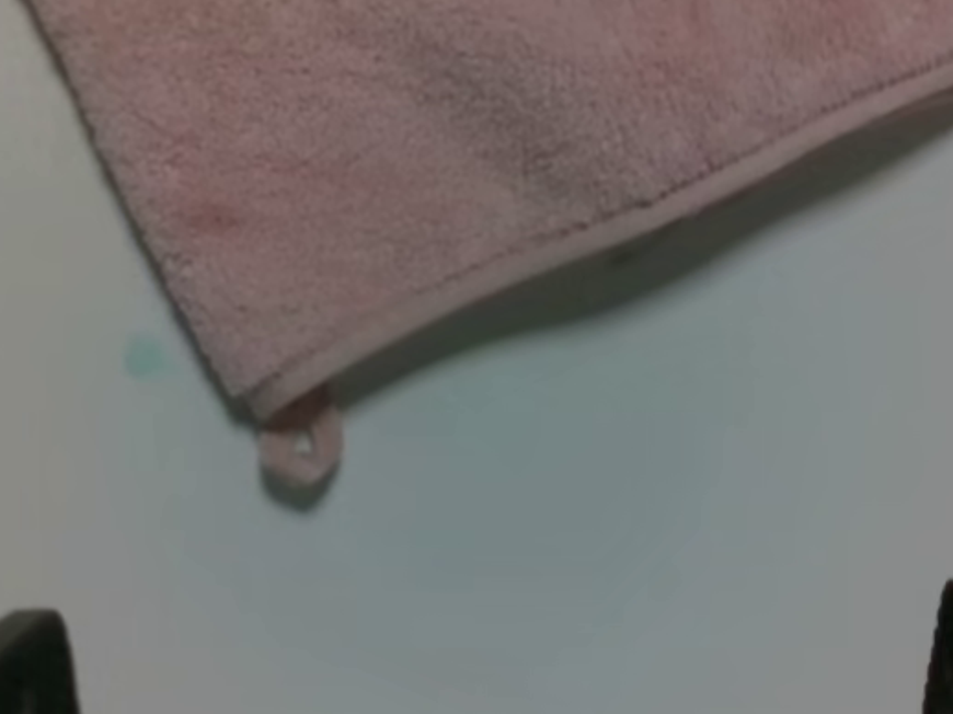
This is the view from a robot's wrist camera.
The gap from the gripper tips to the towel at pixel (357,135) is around 143 millimeters.
